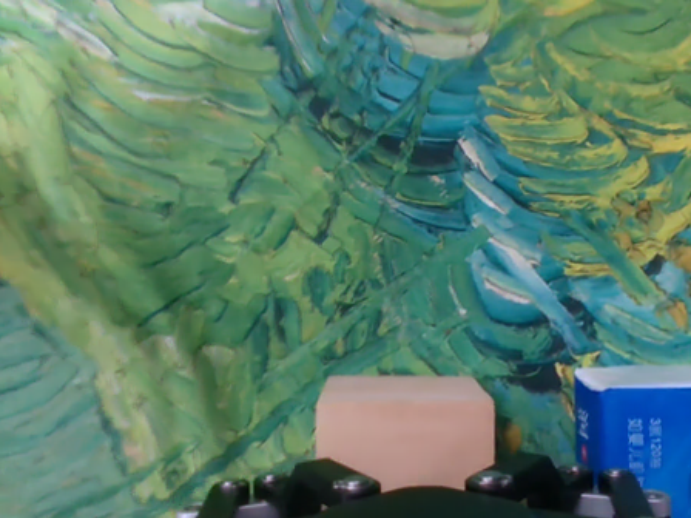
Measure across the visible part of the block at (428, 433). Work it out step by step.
Real size ≈ 5.9 cm
Opposite edges: (316, 433), (494, 433)
Size in pixels = 494 - 316 = 178 px
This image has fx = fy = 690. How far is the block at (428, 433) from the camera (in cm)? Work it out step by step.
Distance from the camera = focal length · real size / size in pixels = 690 · 5.9 / 178 = 22.9 cm
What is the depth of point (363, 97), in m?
0.292
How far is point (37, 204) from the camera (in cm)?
27.9
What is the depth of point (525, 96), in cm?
29.8
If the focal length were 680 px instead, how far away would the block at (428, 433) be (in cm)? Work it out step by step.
Distance from the camera = focal length · real size / size in pixels = 680 · 5.9 / 178 = 22.5 cm
